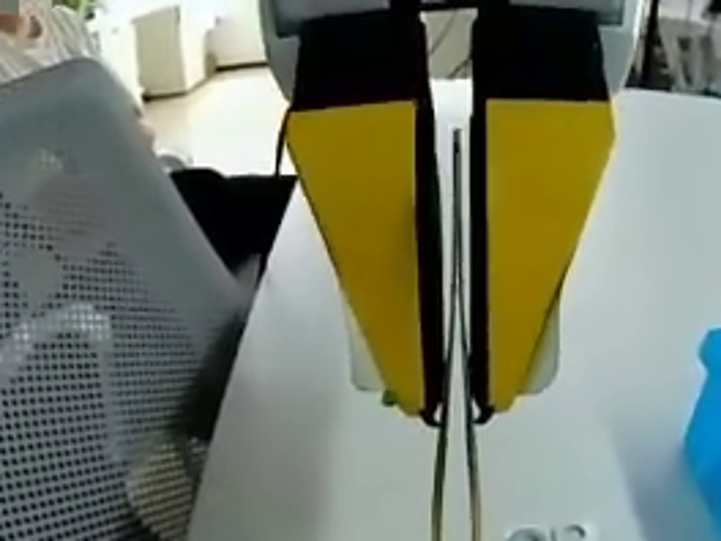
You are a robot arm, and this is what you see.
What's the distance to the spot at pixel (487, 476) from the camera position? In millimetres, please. ~199 millimetres.
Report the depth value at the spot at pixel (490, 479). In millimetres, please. ~197 millimetres.
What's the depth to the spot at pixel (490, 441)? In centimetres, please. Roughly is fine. ~21 centimetres.
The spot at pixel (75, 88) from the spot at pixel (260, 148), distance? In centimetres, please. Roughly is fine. ~256 centimetres.
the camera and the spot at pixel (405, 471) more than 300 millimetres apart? No.
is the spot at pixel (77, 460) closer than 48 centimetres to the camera Yes.
